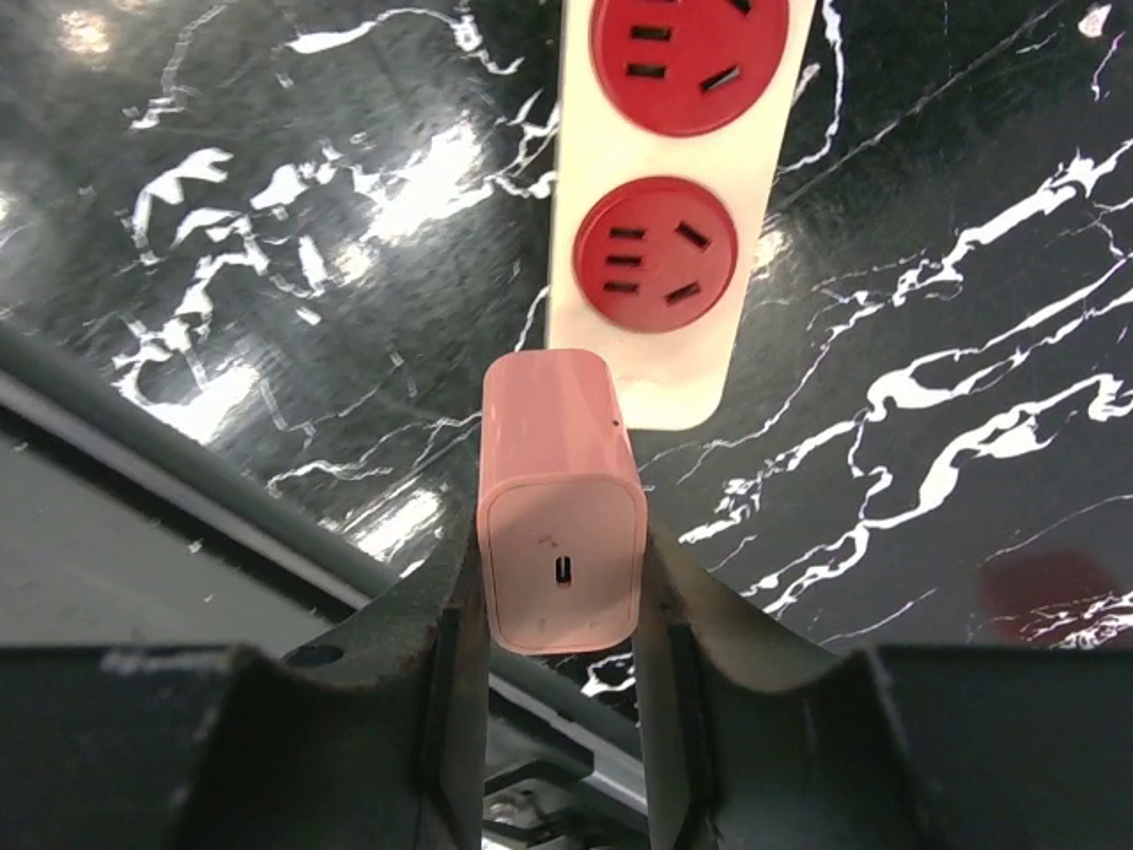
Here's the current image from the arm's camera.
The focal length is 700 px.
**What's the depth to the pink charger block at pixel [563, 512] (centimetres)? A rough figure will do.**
~11 centimetres

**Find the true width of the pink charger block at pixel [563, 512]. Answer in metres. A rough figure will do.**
~0.03 metres

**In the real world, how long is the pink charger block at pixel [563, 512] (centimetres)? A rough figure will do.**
~6 centimetres

